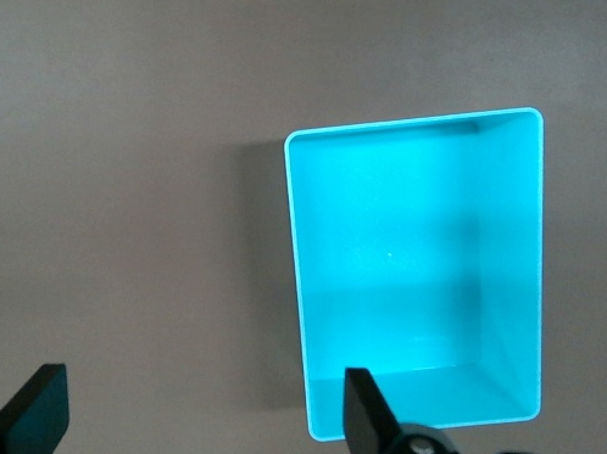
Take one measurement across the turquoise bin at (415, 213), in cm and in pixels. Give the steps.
Physical size: about 24.9 cm
Edge pixels: (296, 285), (540, 264)
Size in pixels = sqrt((540 - 296)^2 + (285 - 264)^2) = 245 px
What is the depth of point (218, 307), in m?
0.553
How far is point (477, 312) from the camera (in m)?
0.554
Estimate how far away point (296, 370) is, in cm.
56.4
